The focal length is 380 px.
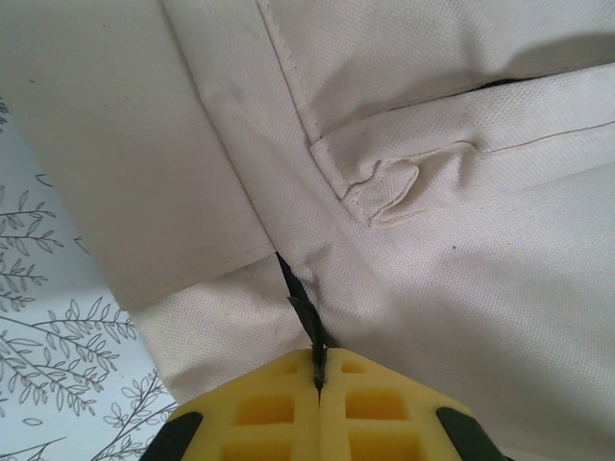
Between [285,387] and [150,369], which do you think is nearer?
[285,387]

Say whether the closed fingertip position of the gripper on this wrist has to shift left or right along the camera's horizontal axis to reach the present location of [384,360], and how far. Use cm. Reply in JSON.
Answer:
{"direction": "right", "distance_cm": 2.3}

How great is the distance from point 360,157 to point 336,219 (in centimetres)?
2.1

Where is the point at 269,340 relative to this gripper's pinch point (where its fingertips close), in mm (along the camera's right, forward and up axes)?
(-16, 36, -4)

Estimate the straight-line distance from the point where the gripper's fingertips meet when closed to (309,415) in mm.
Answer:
31

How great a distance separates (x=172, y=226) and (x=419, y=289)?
0.287 ft

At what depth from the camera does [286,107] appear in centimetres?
11.8

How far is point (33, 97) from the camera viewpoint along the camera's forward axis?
0.116m

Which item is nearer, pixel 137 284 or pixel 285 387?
pixel 285 387

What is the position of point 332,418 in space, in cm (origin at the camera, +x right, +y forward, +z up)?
(0.4, 6.2, -3.1)

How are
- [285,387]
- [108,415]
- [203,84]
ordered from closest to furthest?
1. [285,387]
2. [203,84]
3. [108,415]

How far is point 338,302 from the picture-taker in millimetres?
122

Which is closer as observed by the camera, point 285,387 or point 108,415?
point 285,387

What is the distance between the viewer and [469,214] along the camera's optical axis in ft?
0.431

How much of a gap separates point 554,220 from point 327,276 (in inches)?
3.49

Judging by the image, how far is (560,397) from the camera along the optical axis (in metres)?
0.137

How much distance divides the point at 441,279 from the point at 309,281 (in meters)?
0.049

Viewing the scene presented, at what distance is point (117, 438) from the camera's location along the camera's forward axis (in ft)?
0.446

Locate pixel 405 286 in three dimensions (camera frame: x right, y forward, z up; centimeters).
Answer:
(3.4, 13.2, -2.0)

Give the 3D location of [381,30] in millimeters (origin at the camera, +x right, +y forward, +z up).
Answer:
(19, 103, 56)

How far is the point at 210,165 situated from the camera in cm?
12.0

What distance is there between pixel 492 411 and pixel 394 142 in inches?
4.14

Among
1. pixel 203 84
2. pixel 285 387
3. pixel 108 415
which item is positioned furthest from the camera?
pixel 108 415

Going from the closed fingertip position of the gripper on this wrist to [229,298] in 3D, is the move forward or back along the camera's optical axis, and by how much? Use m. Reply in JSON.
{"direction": "forward", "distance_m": 0.032}

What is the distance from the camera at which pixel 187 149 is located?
0.118 meters

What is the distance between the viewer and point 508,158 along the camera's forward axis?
4.69 inches

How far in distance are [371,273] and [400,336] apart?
0.083 ft
